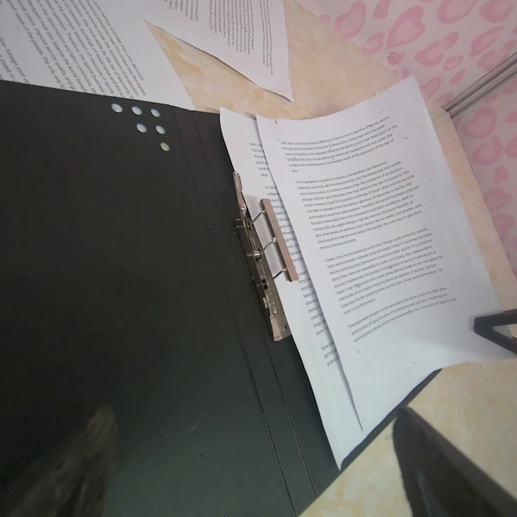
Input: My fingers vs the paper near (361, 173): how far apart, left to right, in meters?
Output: Probably 0.129 meters to the right.
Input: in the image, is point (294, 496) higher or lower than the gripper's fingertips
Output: Point (294, 496) is lower in the image.
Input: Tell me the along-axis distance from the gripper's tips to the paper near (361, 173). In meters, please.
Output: Roughly 0.272 meters.
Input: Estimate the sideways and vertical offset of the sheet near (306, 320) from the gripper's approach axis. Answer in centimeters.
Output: Shift 5.0 centimeters to the right and 7.0 centimeters down.
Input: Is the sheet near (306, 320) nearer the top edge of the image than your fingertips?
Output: Yes.
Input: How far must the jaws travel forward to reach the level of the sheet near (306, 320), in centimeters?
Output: The sheet near (306, 320) is 14.0 centimeters ahead.
